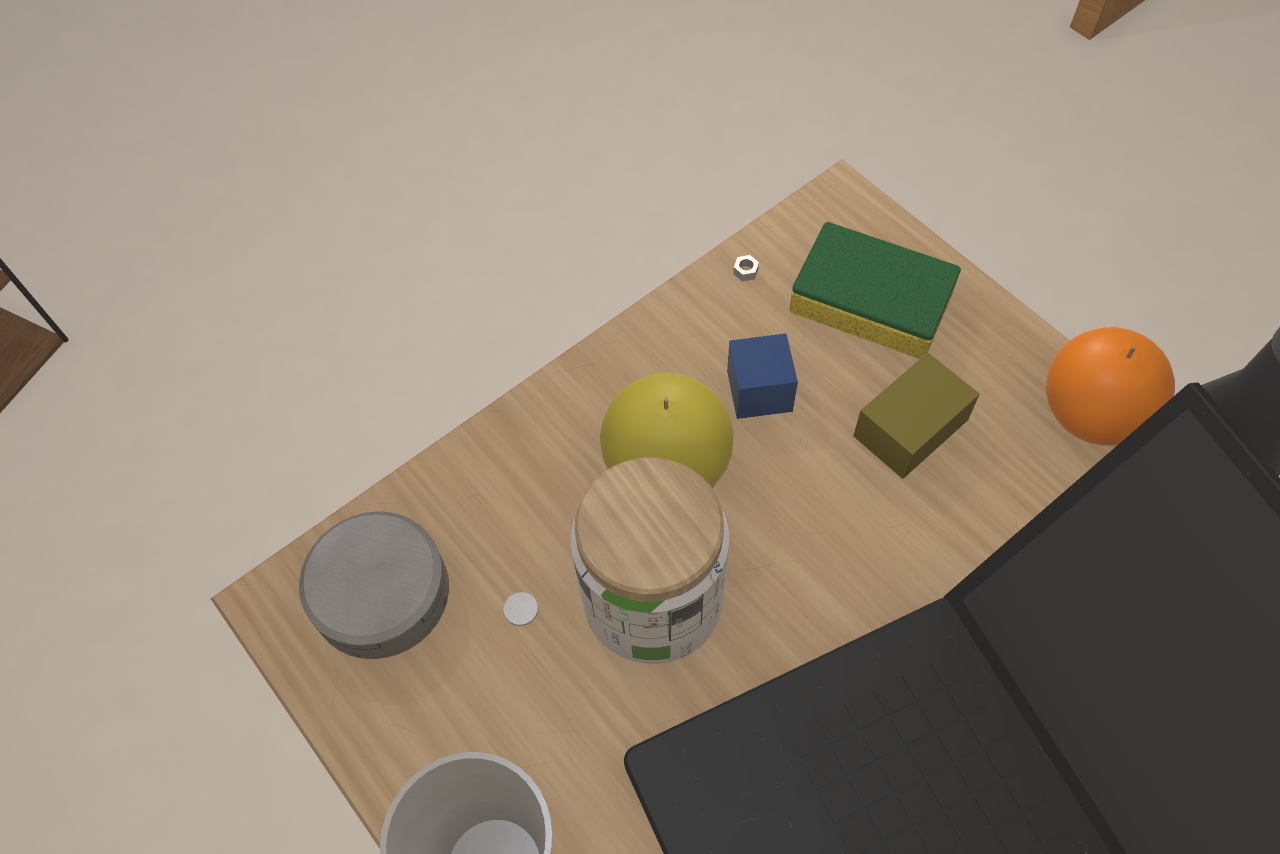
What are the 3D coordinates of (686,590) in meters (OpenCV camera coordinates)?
(0.024, 0.085, 0.583)

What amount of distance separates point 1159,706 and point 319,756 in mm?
459

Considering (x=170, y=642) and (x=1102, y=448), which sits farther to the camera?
(x=170, y=642)

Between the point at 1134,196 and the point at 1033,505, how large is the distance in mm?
1532

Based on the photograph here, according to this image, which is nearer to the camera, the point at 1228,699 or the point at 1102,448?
the point at 1228,699

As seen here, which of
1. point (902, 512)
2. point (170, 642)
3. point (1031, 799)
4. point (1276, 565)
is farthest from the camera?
point (170, 642)

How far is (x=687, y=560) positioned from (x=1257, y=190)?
187.3cm

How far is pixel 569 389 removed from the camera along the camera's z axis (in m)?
0.77

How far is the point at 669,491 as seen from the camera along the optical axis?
60.0 cm

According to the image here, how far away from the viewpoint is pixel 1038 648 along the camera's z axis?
62.3 centimetres

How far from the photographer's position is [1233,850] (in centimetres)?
54.4

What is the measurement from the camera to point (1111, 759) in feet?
1.94

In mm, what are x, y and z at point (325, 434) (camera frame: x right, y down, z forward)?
(-513, 12, 1830)

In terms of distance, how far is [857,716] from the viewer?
63.8 centimetres

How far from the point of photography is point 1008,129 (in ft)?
6.93

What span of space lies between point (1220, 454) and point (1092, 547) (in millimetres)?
86

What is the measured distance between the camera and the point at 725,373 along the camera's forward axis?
30.28 inches

